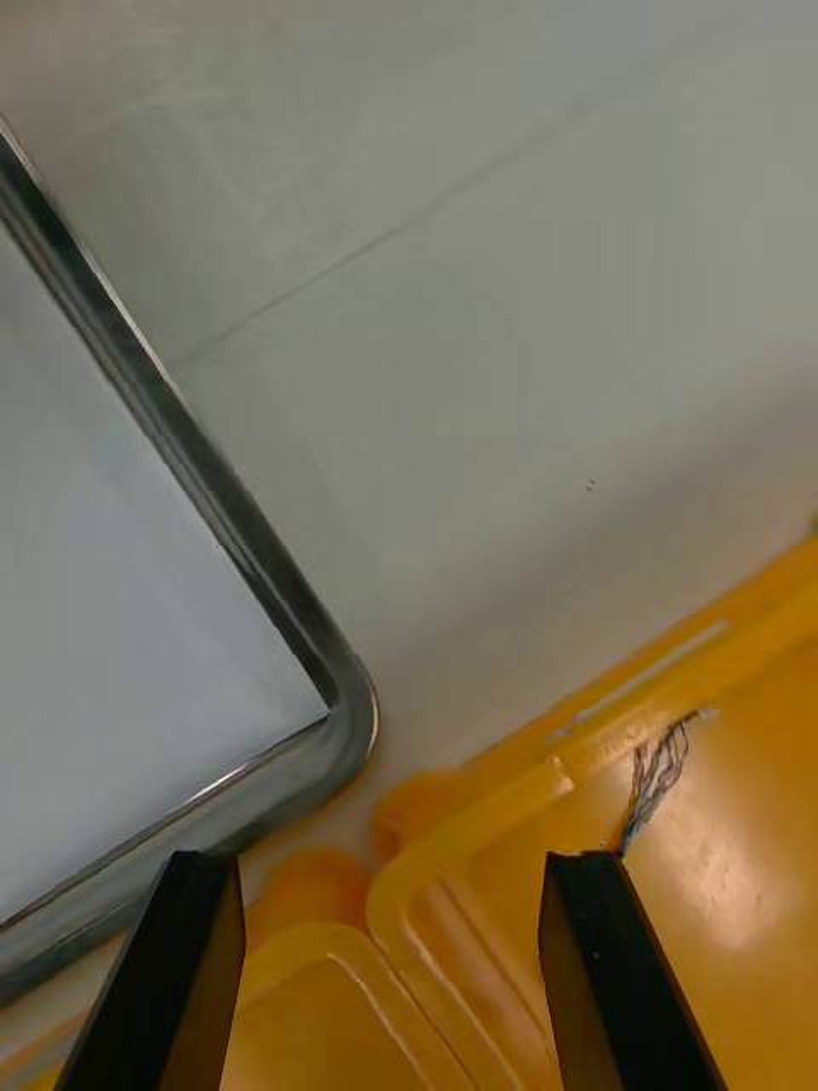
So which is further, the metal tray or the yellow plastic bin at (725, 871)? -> yellow plastic bin
